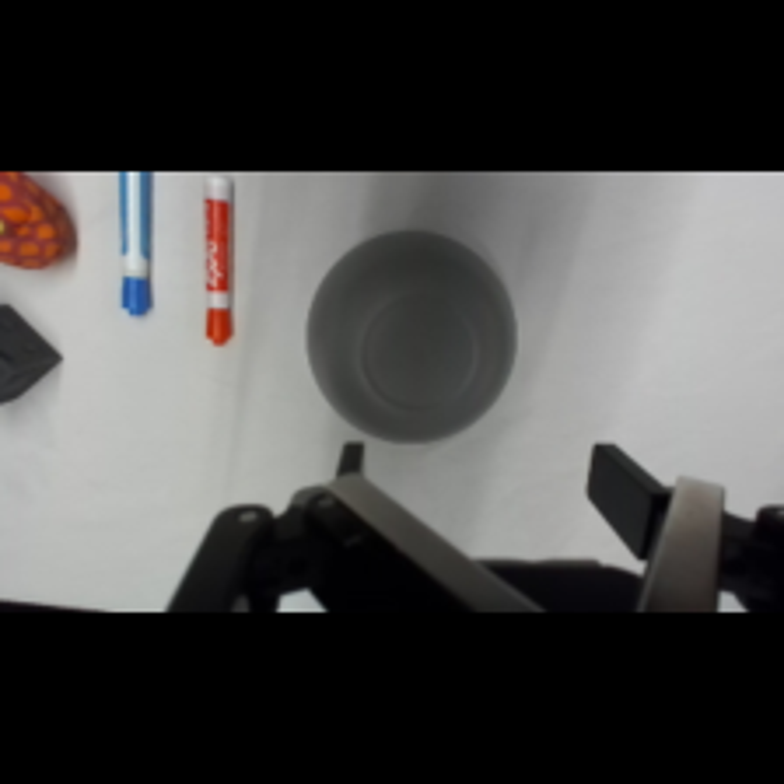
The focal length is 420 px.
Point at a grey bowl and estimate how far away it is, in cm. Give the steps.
Pixel: (411, 337)
Endpoints: (337, 411), (486, 262)
Size in the image = √((486 − 337)² + (411 − 262)²) = 211 px
Real size ≈ 16.1 cm
Depth = focal length × real size ÷ size in the image = 420 × 16.1 ÷ 211 = 32.0 cm
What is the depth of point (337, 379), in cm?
30.9
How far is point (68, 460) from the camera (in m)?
0.366
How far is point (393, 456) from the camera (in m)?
0.385
